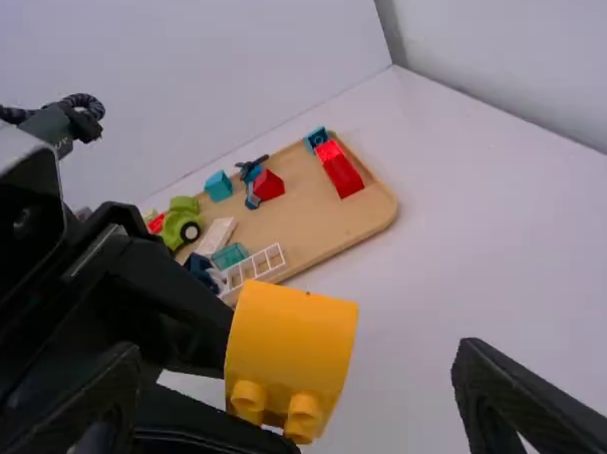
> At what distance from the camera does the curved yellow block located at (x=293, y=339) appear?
Approximately 100 millimetres
